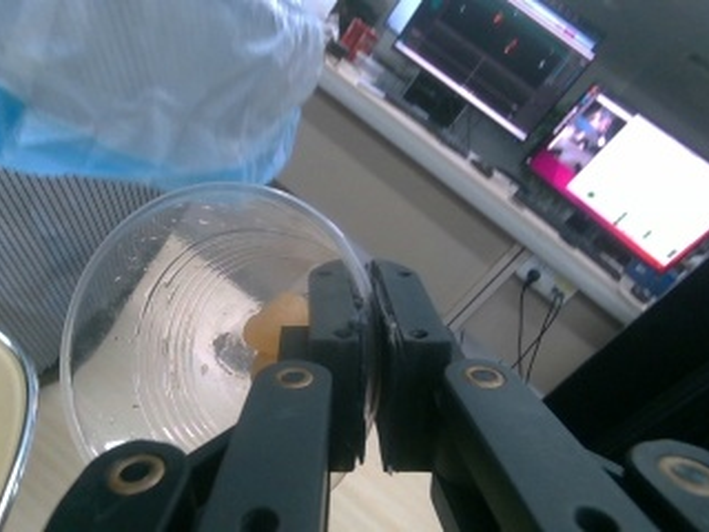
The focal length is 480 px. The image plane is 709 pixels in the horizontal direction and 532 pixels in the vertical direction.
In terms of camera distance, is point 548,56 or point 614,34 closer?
point 548,56

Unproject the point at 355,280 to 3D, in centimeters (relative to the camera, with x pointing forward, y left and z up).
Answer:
(10.3, 0.0, -0.3)

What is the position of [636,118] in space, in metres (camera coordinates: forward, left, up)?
(1.605, -0.895, 0.470)

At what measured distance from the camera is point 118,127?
0.170m

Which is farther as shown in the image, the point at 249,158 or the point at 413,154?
the point at 413,154

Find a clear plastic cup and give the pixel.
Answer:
[200, 322]

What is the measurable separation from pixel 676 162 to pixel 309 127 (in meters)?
1.160

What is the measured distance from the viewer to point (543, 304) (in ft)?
4.985

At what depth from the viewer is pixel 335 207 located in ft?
5.293

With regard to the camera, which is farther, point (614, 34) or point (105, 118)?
point (614, 34)

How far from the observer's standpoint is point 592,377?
1.283 metres

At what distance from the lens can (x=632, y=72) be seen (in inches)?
95.82

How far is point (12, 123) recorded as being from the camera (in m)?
0.153

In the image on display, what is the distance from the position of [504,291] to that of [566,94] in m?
0.724

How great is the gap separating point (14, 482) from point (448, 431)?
140mm

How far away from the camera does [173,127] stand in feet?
0.584

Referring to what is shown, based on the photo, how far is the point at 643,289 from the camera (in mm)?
1625

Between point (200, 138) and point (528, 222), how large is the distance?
4.564ft
